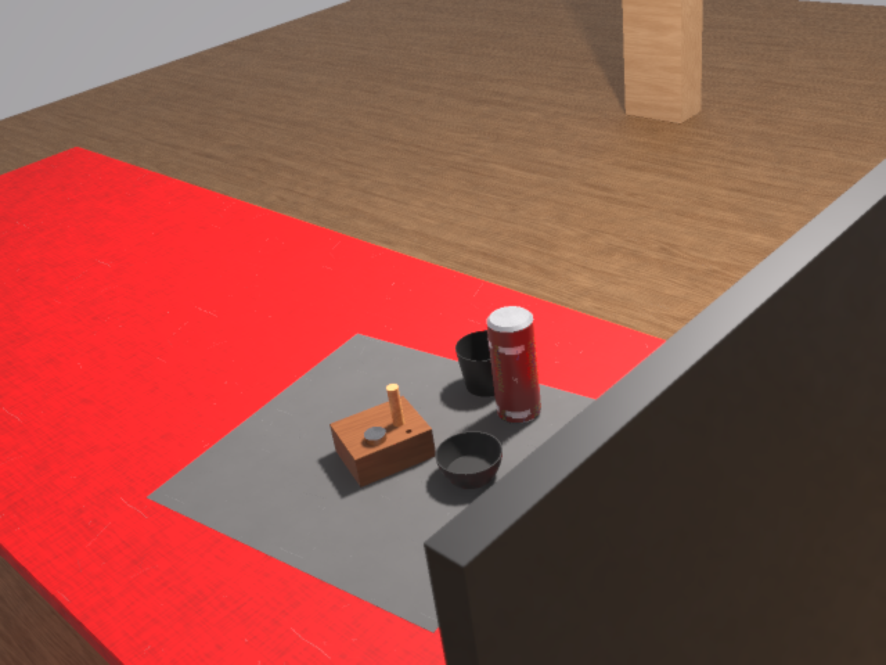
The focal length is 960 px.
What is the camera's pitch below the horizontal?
31 deg.
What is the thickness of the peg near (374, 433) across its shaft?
1 inch.
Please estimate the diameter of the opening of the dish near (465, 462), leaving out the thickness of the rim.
3 inches.
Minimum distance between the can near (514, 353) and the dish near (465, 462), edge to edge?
2 inches.
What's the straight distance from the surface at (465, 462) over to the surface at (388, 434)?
4 inches.
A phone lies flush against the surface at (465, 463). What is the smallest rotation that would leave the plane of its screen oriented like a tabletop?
1 deg.
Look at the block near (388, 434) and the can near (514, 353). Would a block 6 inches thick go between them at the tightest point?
No.
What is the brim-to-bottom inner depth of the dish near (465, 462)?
1 inch.
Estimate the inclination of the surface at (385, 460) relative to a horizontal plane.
90 deg.
